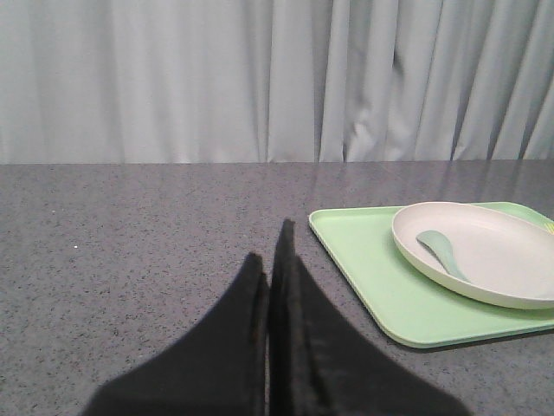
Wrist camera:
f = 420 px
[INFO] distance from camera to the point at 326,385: 58 millimeters
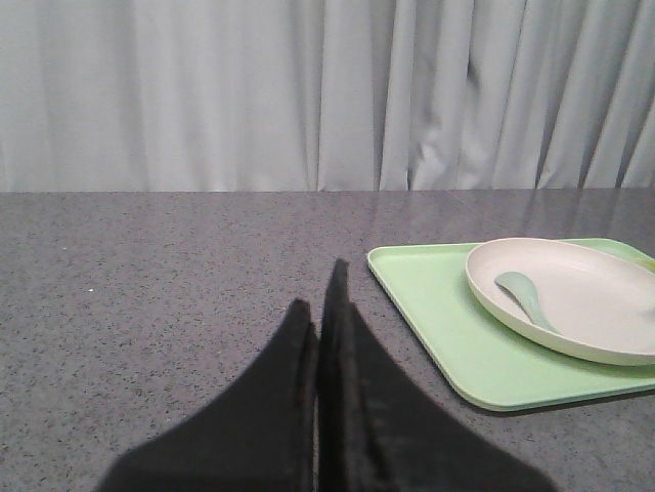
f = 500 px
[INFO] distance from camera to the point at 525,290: 532 millimeters
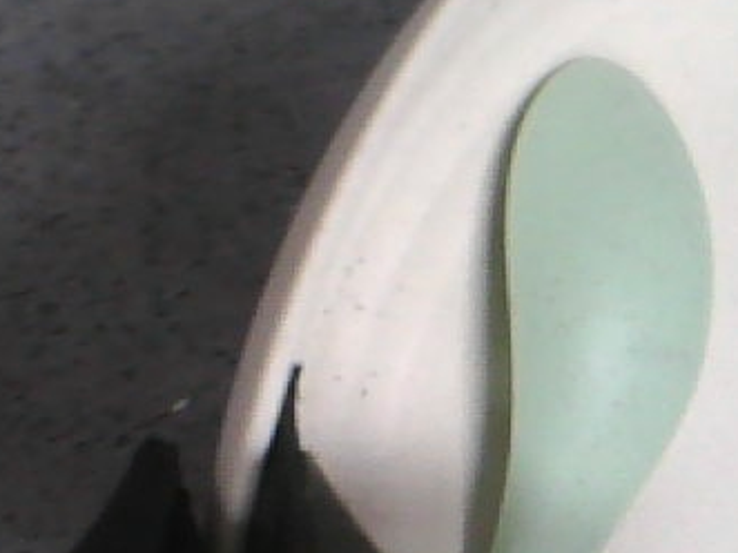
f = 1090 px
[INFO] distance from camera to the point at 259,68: 239 millimeters
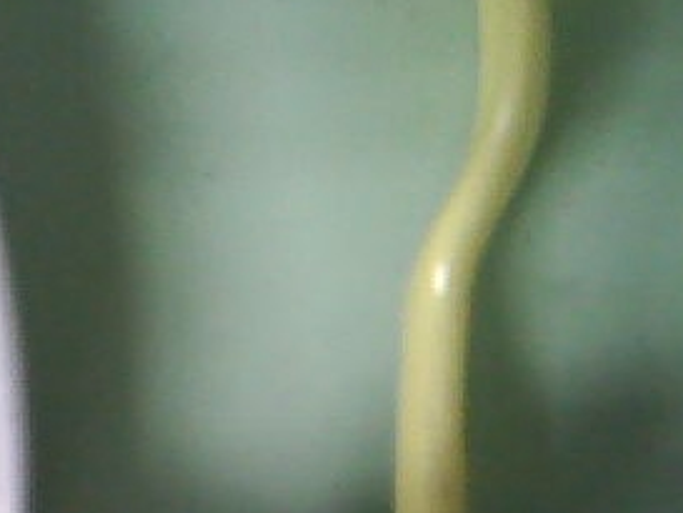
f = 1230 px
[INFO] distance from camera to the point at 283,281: 132 millimeters
